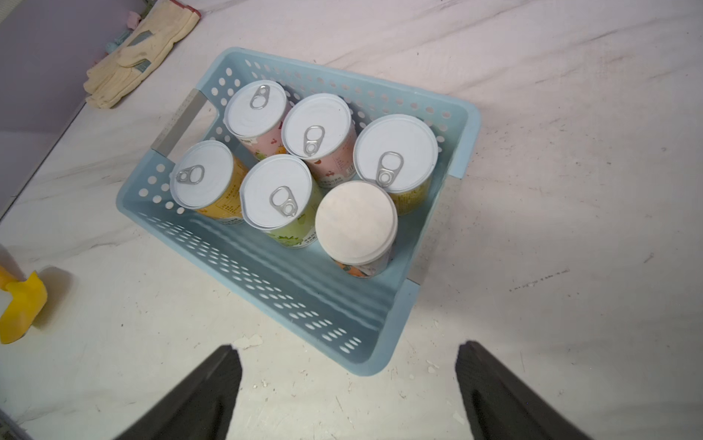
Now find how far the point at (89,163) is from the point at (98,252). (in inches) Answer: 6.6
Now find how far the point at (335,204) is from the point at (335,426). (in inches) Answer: 7.2
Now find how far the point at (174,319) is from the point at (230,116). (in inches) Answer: 8.9
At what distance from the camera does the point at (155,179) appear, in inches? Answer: 10.5
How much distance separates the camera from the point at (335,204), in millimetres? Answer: 208
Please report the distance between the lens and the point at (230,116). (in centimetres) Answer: 28.2
